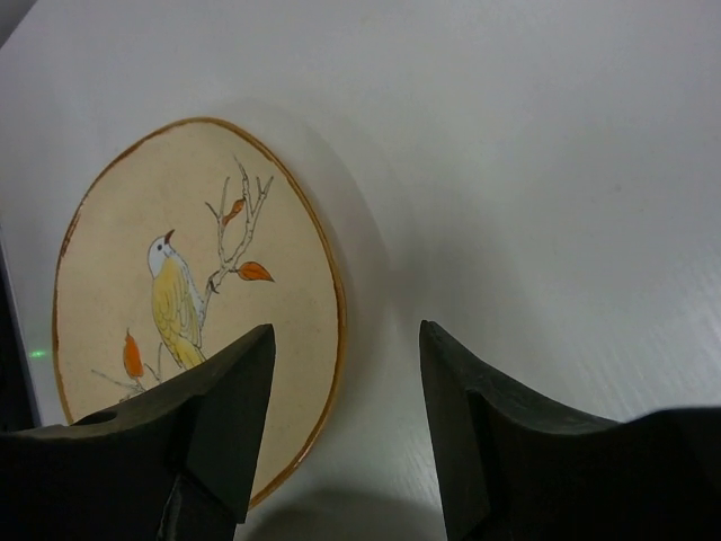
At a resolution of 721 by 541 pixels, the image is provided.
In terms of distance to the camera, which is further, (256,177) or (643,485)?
(256,177)

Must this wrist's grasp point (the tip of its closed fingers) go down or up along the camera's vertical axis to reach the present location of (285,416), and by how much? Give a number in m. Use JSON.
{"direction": "down", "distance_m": 0.045}

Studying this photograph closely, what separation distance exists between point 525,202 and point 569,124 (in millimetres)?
32

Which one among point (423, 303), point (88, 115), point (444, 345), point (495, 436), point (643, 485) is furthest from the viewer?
point (88, 115)

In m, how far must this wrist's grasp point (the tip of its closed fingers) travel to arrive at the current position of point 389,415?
0.057

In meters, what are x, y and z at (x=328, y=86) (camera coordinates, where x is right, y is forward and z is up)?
(-0.016, 0.211, 0.089)

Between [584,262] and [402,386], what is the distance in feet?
0.277

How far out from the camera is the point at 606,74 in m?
0.157

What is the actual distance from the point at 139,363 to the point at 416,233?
0.175 metres

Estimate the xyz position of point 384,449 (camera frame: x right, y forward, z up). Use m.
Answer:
(0.009, 0.186, -0.073)

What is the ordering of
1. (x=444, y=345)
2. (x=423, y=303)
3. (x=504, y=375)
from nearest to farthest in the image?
1. (x=504, y=375)
2. (x=444, y=345)
3. (x=423, y=303)

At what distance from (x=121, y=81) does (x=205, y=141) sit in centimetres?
11.2

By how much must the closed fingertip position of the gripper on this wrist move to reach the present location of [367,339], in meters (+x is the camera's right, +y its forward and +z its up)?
(0.007, 0.044, -0.009)

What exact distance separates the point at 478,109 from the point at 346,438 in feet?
0.486

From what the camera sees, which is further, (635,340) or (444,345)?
(635,340)

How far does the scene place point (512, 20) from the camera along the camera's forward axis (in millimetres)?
174

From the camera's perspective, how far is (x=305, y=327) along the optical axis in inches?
7.69

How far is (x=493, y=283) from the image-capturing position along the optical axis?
0.171m

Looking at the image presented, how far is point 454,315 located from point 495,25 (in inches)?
4.61

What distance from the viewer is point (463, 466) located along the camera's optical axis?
85 millimetres

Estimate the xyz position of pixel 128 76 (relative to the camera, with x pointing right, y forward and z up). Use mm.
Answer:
(-150, 283, 127)

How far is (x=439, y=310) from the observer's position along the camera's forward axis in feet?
0.591

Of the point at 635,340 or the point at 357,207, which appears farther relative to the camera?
the point at 357,207

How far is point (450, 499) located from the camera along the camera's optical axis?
0.099 m

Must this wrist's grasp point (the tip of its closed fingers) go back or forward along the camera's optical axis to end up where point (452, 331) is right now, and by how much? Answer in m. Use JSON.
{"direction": "forward", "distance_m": 0.028}

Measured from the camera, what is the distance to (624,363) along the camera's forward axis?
5.89 inches

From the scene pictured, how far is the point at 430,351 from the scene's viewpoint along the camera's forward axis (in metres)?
0.125
